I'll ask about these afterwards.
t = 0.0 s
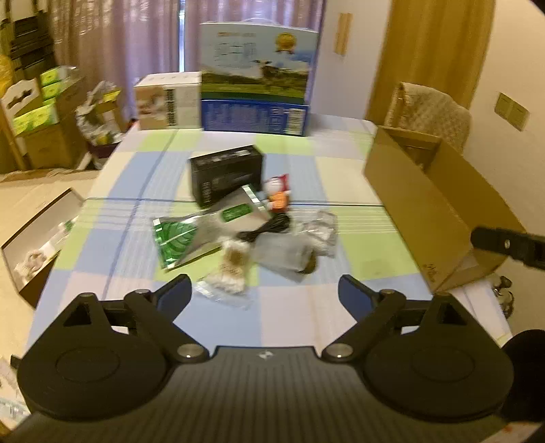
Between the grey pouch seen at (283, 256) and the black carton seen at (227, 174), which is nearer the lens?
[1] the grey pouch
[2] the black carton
1
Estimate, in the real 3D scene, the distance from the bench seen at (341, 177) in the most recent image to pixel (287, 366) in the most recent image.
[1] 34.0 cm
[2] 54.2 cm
2
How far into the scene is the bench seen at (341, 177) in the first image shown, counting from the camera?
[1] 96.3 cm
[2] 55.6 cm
2
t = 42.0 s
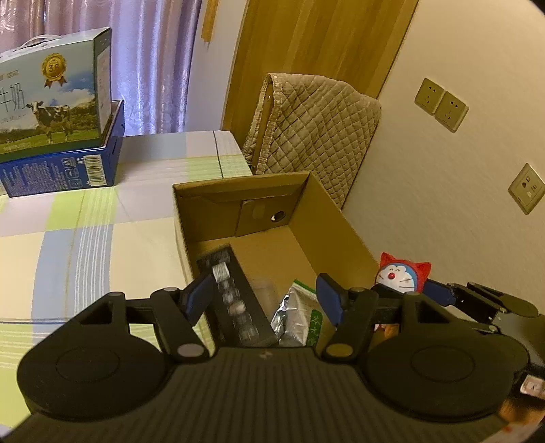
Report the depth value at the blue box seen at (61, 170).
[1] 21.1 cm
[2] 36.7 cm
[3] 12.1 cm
2
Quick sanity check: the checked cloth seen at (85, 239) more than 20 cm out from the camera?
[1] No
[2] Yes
2
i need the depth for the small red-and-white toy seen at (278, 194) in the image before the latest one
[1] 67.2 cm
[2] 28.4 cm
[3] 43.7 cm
3
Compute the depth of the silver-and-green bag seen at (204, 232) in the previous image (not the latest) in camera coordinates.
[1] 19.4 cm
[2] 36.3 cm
2
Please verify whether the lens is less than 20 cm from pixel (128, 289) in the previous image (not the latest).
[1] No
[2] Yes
1
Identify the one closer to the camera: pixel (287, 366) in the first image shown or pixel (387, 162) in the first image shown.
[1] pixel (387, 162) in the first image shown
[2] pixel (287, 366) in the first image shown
2
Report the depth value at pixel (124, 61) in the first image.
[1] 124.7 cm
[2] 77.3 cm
1
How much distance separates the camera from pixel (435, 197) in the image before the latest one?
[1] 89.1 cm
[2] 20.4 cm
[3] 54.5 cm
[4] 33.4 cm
4
